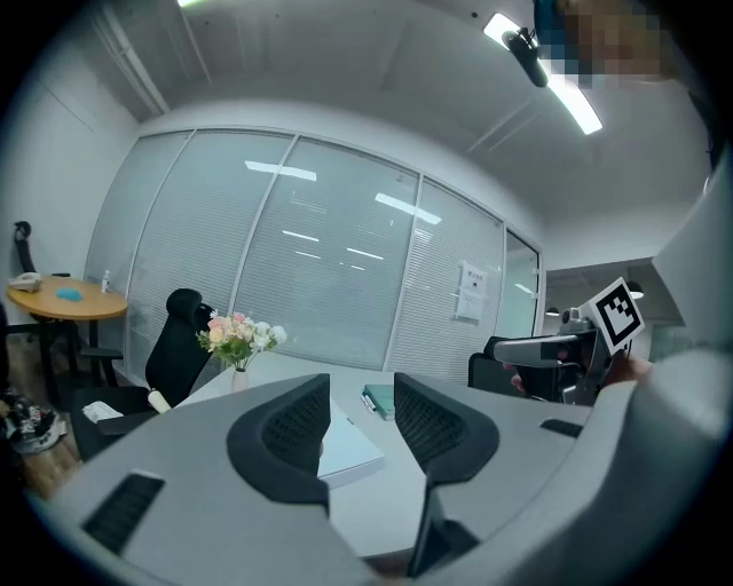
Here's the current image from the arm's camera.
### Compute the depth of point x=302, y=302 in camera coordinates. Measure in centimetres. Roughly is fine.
around 112 cm

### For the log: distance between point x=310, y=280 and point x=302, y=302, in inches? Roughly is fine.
around 6 in

